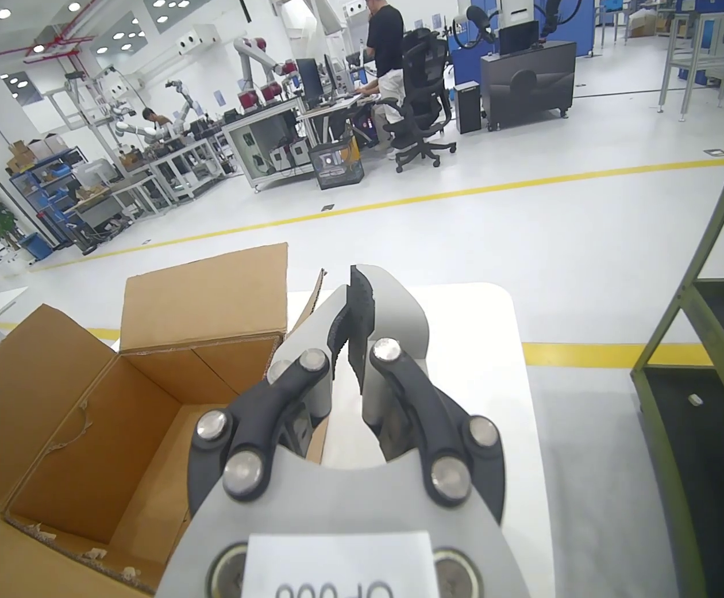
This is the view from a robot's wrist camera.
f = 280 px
The camera is separated from the table located at 473,322 by 0.45 m.
Between the box located at 111,407 and the table located at 473,322, the distance is 0.57 m.
The estimated distance from the point at 240,217 to the point at 340,126 is 1.52 m.
Relative to the box located at 111,407, the point at 507,280 is further back by 0.94 m.
Of the point at 240,217 and the point at 624,43, the more distant from the viewpoint is the point at 624,43.
In this image, the depth of the point at 193,480 is roughly 0.06 m.
